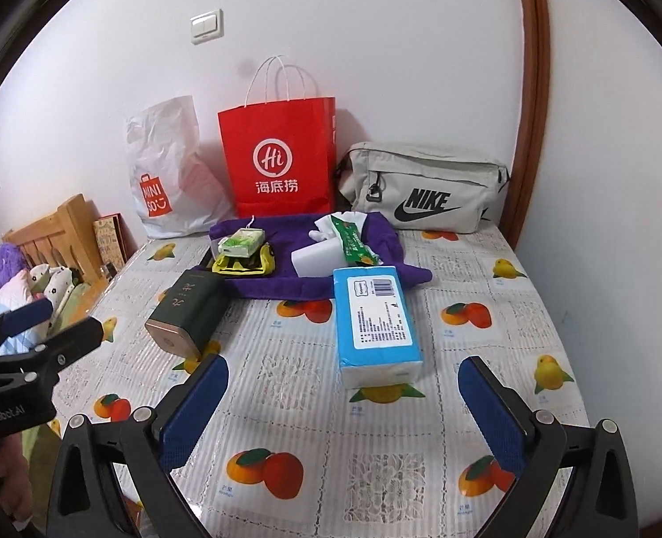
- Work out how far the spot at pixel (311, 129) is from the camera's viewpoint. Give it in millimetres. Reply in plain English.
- The photo places the spot at pixel (311, 129) at a depth of 481 millimetres.
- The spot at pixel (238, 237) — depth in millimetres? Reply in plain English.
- The range from the camera to the spot at pixel (238, 237) is 468 millimetres.
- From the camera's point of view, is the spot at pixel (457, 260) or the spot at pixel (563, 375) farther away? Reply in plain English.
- As for the spot at pixel (563, 375) and the spot at pixel (457, 260), the farther away is the spot at pixel (457, 260).
